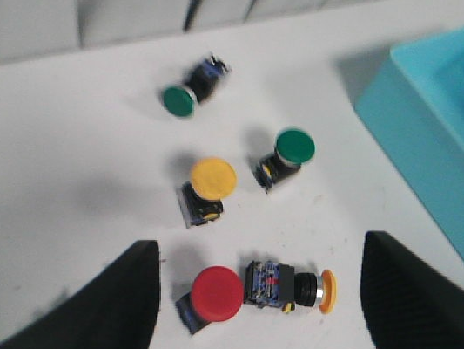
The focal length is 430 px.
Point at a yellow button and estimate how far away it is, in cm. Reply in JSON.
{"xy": [213, 176], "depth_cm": 34.1}
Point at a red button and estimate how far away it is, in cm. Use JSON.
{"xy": [217, 290], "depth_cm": 31.1}
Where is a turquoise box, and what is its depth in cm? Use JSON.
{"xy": [455, 106], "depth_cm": 59.5}
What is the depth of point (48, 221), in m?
0.37
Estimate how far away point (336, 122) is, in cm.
51.3
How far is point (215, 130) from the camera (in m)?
0.46
